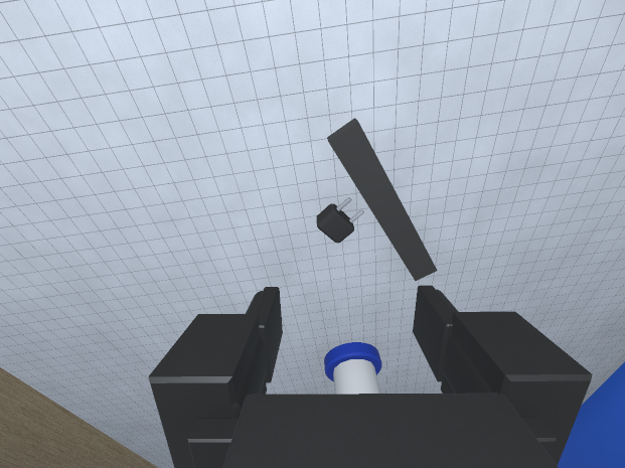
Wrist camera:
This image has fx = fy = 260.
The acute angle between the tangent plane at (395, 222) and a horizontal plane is 0 degrees.
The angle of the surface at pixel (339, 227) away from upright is 89 degrees.
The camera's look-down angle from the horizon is 57 degrees.
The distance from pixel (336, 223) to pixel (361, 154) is 66 millimetres.
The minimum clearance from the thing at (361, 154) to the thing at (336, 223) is 7 millimetres.
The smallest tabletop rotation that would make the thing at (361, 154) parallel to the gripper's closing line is 58 degrees.
